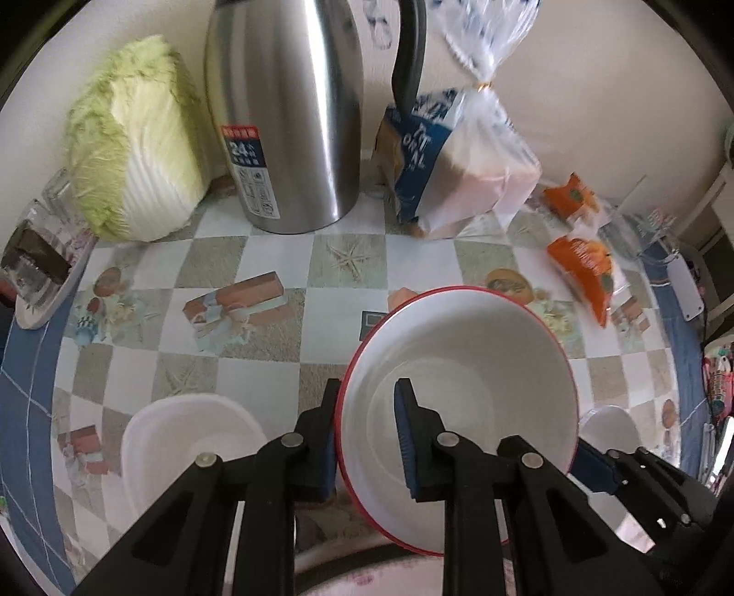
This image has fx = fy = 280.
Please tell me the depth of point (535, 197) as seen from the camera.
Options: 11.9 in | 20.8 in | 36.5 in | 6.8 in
11.9 in
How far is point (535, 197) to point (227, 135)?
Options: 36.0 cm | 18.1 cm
36.0 cm
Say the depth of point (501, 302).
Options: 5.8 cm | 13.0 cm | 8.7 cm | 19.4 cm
13.0 cm
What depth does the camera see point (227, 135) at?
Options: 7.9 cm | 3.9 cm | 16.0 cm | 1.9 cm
16.0 cm
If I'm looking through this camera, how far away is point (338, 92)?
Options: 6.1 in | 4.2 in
6.1 in
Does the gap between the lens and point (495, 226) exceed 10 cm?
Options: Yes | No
Yes
